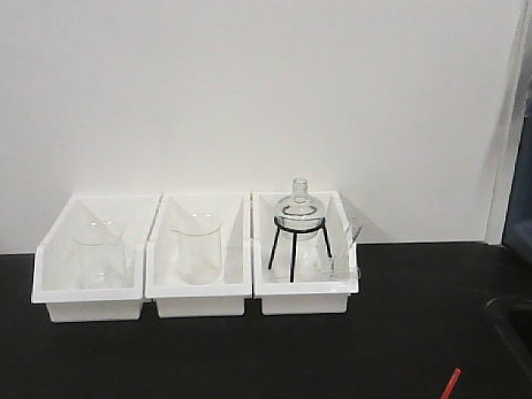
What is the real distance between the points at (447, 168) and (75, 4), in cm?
67.7
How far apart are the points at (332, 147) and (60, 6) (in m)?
0.49
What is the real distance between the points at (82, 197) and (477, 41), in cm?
72.3
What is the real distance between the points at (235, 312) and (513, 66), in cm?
61.1
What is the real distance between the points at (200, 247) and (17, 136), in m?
0.36
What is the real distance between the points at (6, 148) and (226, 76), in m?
0.40
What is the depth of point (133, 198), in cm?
99.2
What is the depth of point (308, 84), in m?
0.94
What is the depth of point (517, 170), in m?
1.00
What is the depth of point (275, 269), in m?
0.98
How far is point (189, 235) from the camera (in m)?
1.01
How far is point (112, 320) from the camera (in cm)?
85.4
